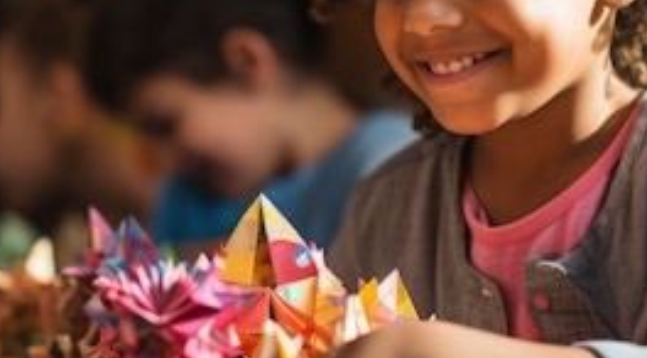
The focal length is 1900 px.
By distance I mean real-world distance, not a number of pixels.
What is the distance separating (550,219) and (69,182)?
254 centimetres

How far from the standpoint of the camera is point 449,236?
5.79 ft

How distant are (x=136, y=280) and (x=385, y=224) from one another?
606 millimetres

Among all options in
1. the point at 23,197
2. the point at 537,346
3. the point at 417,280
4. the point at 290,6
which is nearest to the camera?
the point at 537,346

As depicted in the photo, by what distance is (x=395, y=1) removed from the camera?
5.36 feet

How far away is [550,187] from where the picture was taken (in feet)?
5.60

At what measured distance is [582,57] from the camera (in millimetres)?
1671

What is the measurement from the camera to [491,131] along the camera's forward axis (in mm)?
1736

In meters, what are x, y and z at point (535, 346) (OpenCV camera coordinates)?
(0.13, 0.11, 1.19)

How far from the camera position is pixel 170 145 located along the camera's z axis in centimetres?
316

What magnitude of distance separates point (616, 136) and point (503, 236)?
0.14 meters

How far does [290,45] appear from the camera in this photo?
9.84 feet

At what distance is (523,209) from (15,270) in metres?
0.52

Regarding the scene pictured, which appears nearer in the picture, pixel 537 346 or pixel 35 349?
pixel 537 346

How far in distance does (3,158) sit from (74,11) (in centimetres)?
65

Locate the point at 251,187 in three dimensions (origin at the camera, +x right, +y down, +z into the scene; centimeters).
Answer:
(-12, 1, 307)

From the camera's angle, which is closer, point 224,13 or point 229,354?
point 229,354

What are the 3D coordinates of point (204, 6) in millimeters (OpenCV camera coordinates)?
(-189, -275, 3018)

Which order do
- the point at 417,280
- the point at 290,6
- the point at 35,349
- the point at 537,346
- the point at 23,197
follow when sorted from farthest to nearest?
the point at 23,197 > the point at 290,6 > the point at 417,280 > the point at 35,349 > the point at 537,346

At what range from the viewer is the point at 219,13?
3.02 meters

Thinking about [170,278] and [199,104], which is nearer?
[170,278]

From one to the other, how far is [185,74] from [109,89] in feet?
0.98

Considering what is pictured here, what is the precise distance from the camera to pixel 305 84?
301 cm
